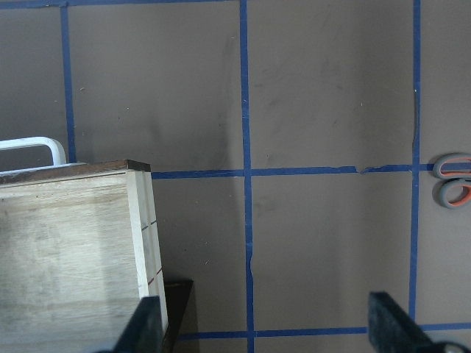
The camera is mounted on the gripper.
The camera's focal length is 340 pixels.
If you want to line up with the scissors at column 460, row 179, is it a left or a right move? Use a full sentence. To reach the scissors at column 460, row 179, the hand has to go right.
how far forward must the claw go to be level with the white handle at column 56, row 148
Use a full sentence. Depth-wise, along the approach, the white handle at column 56, row 148 lies in front of the fingers by 18.0 cm.
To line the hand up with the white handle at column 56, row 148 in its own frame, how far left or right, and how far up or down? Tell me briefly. Move 19.1 cm left and 6.8 cm up.
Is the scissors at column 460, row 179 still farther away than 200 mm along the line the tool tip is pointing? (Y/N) Y
